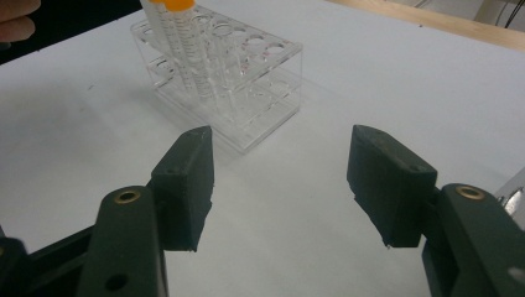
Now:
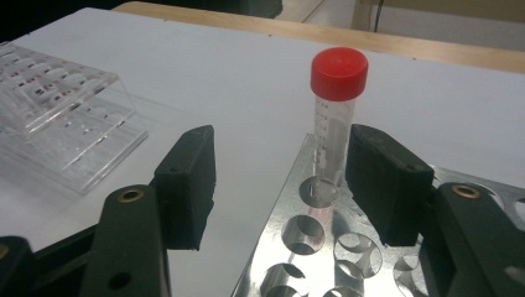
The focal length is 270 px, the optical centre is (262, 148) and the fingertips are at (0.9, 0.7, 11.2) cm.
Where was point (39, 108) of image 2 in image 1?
[233, 67]
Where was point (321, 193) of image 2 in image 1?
out of view
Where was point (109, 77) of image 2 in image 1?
[294, 48]
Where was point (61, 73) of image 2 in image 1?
[244, 36]
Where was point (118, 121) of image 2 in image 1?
[284, 93]
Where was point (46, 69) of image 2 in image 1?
[229, 30]
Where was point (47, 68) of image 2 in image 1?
[230, 29]
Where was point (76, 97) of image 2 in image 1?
[264, 63]
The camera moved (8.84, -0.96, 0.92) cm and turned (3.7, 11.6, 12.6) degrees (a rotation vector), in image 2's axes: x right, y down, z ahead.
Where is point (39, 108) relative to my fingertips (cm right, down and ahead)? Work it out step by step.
Match in image 1: (233, 67)
Lens distortion: small
With the camera's turn undone = (233, 67) rotated by (-3.7, -11.6, -12.6) degrees = (161, 97)
Shift in x = 161 - 39 = 122 px
Pixels from centre = 161 - 262 = -101 px
Depth = (focal length × move right - pixels from centre × move ahead) / shift = (270 × 8.84 - (-101) × 0.92) / 122 = (2386.8 - (-92.92)) / 122 = 2479.72 / 122 = 20.3 cm
Right of the camera ≈ -17.0 cm
Down from the camera ≈ -3.0 cm
From the fingertips = (right, down, depth) - fingertips = (-17.0, -3.0, 20.3) - (0.9, 0.7, 11.2) = (-17.9, -3.7, 9.1) cm
If I closed now, would that point be between the fingertips? no
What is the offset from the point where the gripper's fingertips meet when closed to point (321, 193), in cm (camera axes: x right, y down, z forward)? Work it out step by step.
Match in image 1: out of view, so can't triangulate
Estimated depth ≈ 13.1 cm
Right of the camera = (x - centre x) × depth / focal length = (321 - 262) × 13.1 / 270 = 2.9 cm
Down from the camera = (y - centre y) × depth / focal length = (193 - 148) × 13.1 / 270 = 2.2 cm
From the fingertips = (right, down, depth) - fingertips = (2.9, 2.2, 13.1) - (0.9, 0.7, 11.2) = (2.0, 1.5, 1.9) cm
If I closed now, would that point be between the fingertips? no
